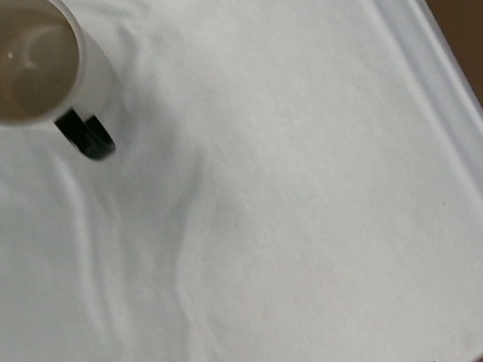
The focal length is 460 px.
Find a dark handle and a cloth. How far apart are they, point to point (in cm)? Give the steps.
Dark handle: at (88, 135), depth ~ 32.3 cm
Cloth: at (307, 222), depth ~ 42.0 cm
Offset across the image ~ 16.7 cm
Depth offset = 42.0 - 32.3 = 9.7 cm
Total distance = sqrt(offset across the image**2 + depth offset**2) = sqrt(16.7**2 + 9.7**2) = 19.3 cm
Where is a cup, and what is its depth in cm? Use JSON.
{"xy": [14, 61], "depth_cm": 36.5}
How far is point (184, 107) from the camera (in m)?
0.39
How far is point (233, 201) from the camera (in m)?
0.41
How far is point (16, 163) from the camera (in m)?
0.37
